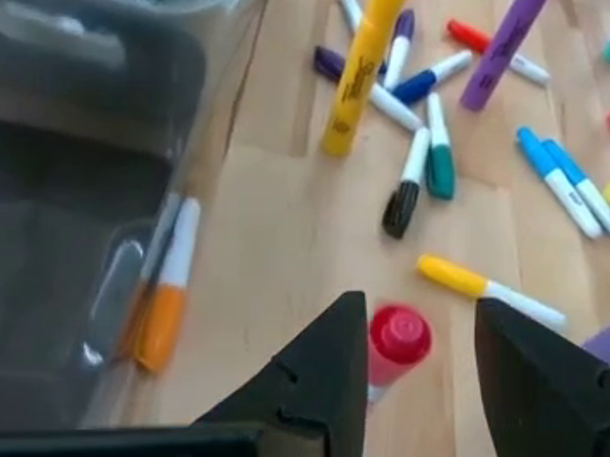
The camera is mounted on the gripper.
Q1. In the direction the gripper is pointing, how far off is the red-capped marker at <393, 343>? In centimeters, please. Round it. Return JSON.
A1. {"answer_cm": 3}

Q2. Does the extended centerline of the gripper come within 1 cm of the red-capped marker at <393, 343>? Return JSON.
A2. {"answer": false}

